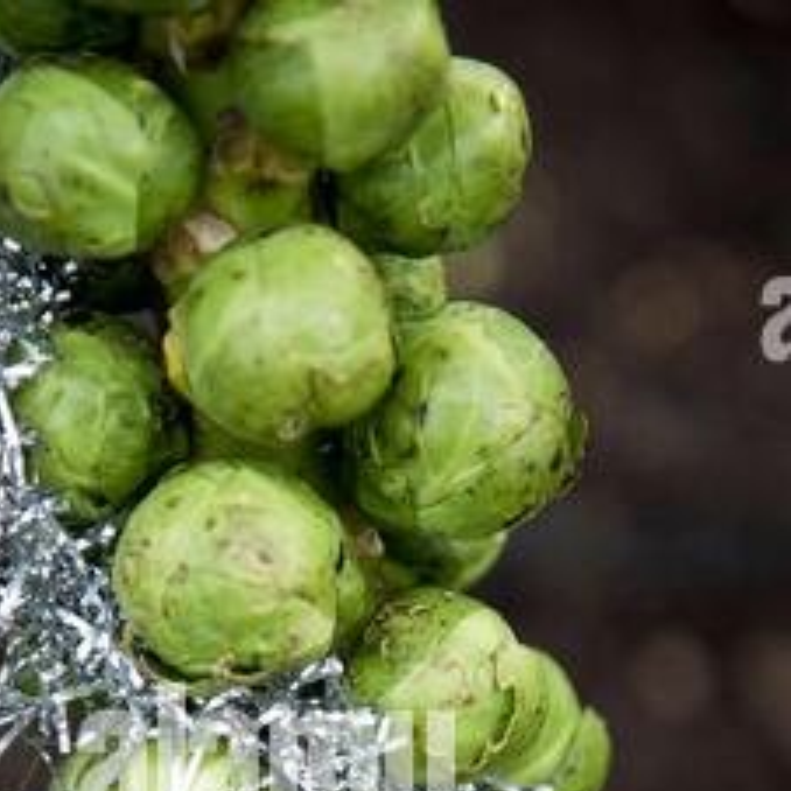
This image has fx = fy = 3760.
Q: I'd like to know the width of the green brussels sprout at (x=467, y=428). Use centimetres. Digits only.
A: 3.8
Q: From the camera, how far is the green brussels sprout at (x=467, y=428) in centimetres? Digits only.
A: 58.0
